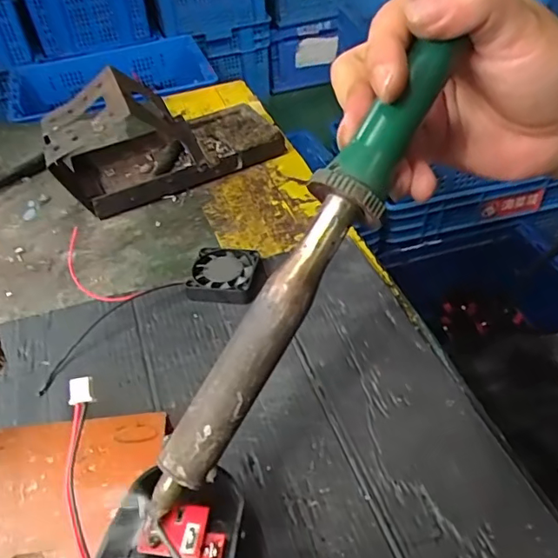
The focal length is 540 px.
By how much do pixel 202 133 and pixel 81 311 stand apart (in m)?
0.204

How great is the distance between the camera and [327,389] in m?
0.275

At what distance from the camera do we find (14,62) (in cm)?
167.3

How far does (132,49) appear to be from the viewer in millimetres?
1718

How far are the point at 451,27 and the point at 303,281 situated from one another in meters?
0.111

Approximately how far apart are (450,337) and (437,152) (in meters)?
0.972

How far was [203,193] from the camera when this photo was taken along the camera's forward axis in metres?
0.418

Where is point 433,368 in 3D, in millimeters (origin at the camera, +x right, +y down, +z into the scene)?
(81, 47, 280)

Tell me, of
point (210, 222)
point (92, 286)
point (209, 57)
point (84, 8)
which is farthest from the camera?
point (209, 57)

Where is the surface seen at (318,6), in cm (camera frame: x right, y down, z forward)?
(14.0, -96.6, 189.9)

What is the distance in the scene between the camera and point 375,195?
0.201m

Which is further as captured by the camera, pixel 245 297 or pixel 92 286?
pixel 92 286

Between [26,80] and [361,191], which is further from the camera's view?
[26,80]

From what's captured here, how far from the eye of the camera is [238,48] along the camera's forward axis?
1.865 meters

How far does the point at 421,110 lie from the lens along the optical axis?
21.3 centimetres

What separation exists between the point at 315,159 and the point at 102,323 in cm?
99.0

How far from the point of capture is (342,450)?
0.251 metres

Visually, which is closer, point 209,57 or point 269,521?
point 269,521

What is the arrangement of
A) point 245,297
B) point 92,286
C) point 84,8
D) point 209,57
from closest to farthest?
point 245,297 < point 92,286 < point 84,8 < point 209,57

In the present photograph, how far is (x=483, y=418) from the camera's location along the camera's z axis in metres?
0.262

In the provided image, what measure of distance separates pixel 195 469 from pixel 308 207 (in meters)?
0.240

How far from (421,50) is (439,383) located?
15.8 cm

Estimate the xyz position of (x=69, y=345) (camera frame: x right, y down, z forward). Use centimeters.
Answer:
(-11.9, 3.8, 30.5)
